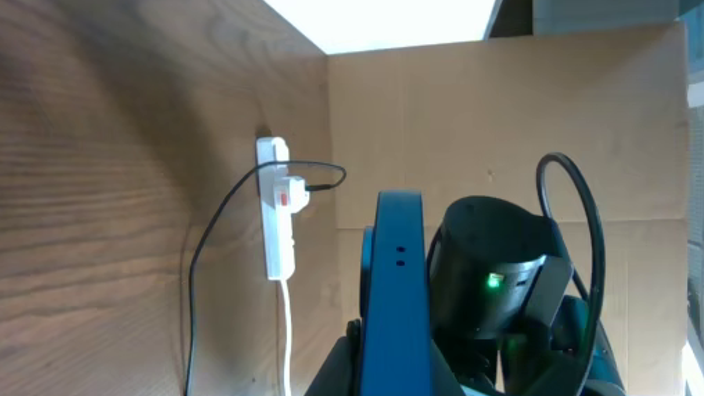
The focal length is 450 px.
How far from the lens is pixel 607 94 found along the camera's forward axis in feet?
2.941

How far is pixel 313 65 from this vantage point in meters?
0.945

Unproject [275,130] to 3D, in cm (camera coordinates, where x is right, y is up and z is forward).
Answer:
(-11.9, 10.6, 72.2)

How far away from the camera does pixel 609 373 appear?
0.804 feet

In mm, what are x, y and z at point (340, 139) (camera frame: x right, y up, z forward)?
(-25, 136, 1051)

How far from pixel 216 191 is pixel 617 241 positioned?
0.828 metres

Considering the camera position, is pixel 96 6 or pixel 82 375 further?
pixel 96 6

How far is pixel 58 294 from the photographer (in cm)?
31.6

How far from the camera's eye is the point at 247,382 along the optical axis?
58.3cm

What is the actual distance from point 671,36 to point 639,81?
106mm

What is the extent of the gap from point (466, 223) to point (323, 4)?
603mm

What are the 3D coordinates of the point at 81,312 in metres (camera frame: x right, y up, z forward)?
(-0.191, -0.081, 0.333)

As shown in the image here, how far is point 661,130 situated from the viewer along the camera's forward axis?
2.878 feet

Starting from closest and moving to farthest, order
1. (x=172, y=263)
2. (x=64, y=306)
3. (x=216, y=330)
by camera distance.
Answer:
(x=64, y=306) < (x=172, y=263) < (x=216, y=330)

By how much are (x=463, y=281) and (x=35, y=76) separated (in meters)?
0.299

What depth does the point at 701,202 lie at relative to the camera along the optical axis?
2.798 metres

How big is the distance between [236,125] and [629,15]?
84.1 cm

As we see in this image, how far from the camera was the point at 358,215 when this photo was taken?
1058mm

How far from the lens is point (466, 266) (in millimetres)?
217

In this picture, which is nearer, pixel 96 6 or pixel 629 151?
pixel 96 6

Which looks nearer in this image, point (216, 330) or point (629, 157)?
point (216, 330)

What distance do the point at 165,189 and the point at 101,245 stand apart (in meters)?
0.094

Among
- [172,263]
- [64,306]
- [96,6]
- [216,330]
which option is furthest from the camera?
[216,330]
